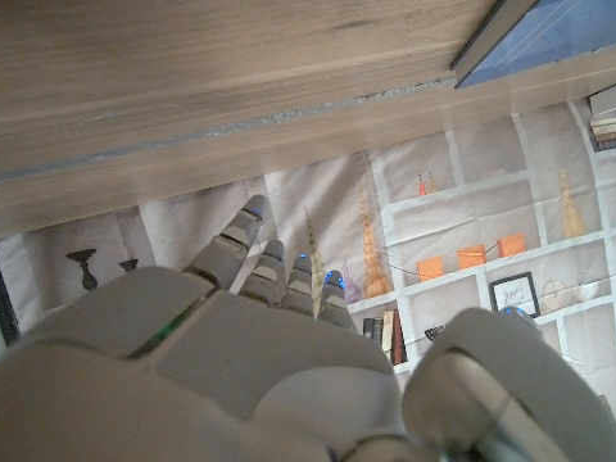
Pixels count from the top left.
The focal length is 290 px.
From the camera, how far is the surface at [347, 239]? [cm] A rough figure will do. Just the number.
Answer:
56
Checking: how far is the surface at [17, 257] from my camera right now? [cm] A rough figure will do. Just the number.
Answer:
54
Identify the one closer to the camera: the surface at [111, 50] or the surface at [318, 175].
Answer:
surface at [111, 50]
